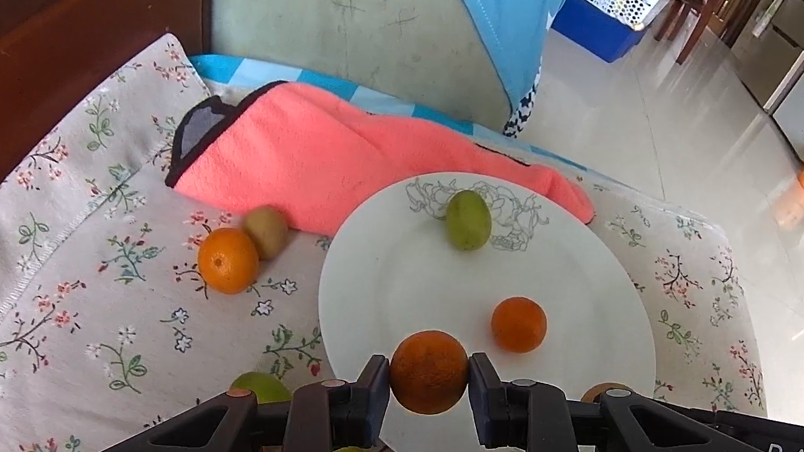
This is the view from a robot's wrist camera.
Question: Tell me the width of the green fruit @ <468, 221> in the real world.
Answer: Around 2.7 centimetres, I'd say.

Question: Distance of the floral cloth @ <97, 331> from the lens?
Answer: It's 17.5 centimetres away.

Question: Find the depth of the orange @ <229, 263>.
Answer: I'd say 19.9 centimetres.

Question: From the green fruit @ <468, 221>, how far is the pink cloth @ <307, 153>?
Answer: roughly 10.7 centimetres

